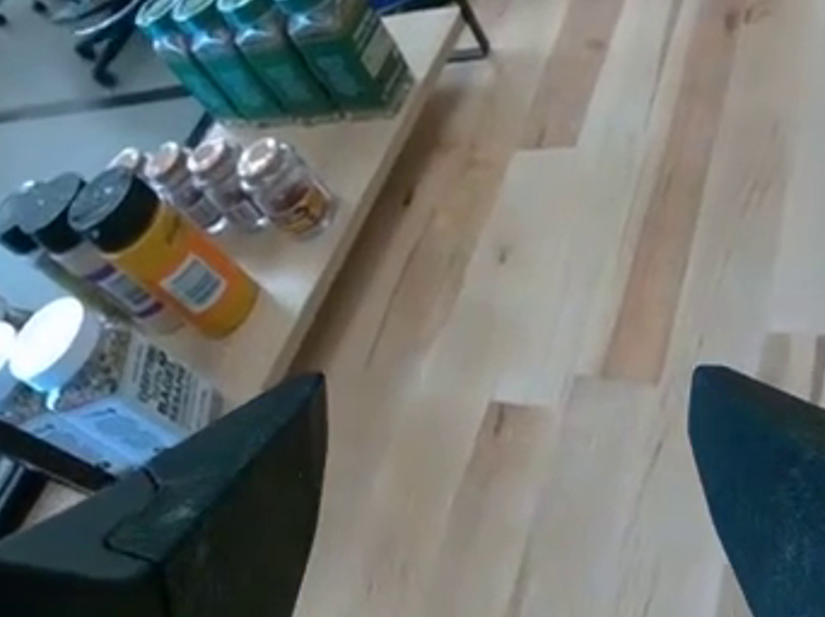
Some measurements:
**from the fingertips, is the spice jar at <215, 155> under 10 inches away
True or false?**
False

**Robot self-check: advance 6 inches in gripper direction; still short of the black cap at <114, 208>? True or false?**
True

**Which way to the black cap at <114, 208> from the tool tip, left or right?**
left

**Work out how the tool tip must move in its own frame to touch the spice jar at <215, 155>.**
5.7 inches to the left, 1.7 inches down, 15.4 inches forward

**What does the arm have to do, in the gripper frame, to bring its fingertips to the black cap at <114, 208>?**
6.9 inches to the left, 2.1 inches down, 11.7 inches forward

